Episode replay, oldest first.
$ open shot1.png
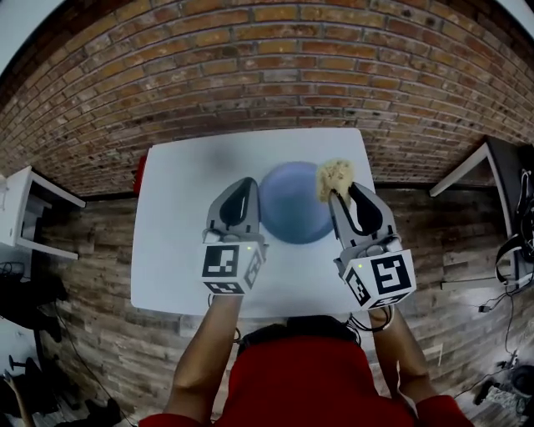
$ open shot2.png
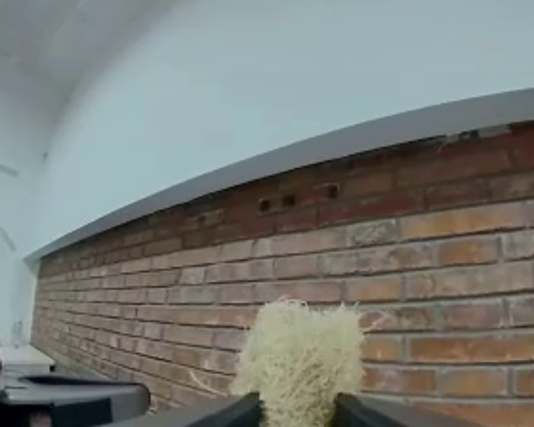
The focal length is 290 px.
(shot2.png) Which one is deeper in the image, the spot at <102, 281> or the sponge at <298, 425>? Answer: The spot at <102, 281>.
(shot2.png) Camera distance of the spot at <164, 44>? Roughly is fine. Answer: 136 cm.
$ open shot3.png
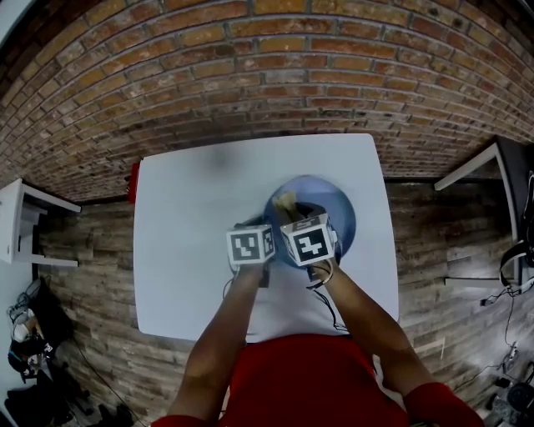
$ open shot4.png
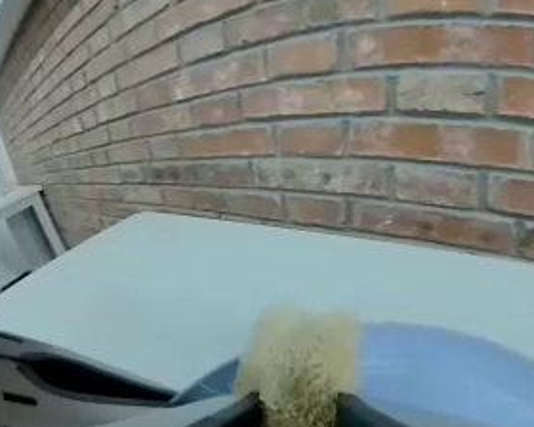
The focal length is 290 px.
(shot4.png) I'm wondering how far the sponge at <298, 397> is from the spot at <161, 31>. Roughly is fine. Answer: 64 cm.
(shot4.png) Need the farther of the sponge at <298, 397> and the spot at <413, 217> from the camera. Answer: The spot at <413, 217>.
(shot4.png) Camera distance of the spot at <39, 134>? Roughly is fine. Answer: 117 cm.
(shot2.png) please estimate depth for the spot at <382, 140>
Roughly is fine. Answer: 56 cm.
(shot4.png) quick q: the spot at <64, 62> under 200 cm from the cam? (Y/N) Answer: Y.
